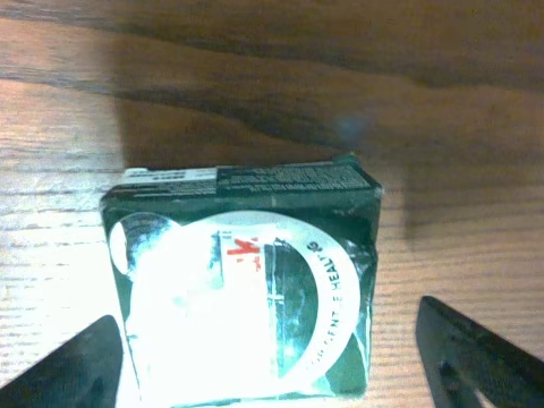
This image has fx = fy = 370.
Q: what correction lines the end effector up with the dark green Zam-Buk box at [243, 241]? horizontal and vertical
I need it in mm. No need to be exact. Answer in JSON. Use signs: + is right and up.
A: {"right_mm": -3, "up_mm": 30}
Q: What is the distance between the camera and the dark green Zam-Buk box at [243, 241] (mm)? No need to be exact. Answer in JSON.
A: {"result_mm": 80}
